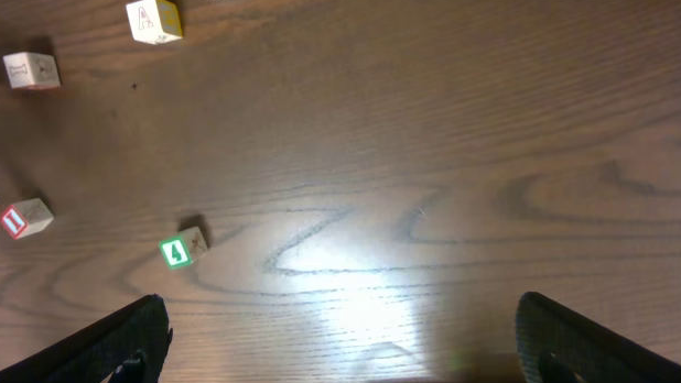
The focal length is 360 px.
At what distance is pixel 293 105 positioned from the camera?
1.059 ft

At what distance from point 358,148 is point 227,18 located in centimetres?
16.6

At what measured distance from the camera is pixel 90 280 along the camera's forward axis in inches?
16.49

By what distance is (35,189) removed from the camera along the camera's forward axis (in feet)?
1.331

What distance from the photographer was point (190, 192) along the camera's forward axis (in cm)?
36.5

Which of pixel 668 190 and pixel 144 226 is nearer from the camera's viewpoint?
pixel 668 190

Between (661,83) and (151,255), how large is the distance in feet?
1.603

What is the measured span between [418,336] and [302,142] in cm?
21.7

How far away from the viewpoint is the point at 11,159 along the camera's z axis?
15.85 inches

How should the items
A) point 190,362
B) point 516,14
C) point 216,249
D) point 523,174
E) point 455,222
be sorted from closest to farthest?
point 516,14 → point 523,174 → point 455,222 → point 216,249 → point 190,362

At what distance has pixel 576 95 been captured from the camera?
276mm

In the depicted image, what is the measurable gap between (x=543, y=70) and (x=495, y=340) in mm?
240

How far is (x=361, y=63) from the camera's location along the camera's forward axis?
0.303 meters

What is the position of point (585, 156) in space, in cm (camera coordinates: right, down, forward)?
(19.5, -2.8, 28.5)

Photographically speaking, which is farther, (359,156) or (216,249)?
(216,249)

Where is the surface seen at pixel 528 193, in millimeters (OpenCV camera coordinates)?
(157, 1, 299)

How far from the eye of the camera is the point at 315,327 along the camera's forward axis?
370mm

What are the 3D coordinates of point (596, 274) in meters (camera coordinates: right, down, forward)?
(0.217, 0.070, 0.302)

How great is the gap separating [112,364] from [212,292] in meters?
0.336

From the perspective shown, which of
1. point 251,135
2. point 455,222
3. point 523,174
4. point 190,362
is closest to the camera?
point 523,174

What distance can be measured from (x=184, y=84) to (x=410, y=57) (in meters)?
0.212

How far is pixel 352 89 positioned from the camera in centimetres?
30.9

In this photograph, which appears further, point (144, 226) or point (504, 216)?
point (144, 226)
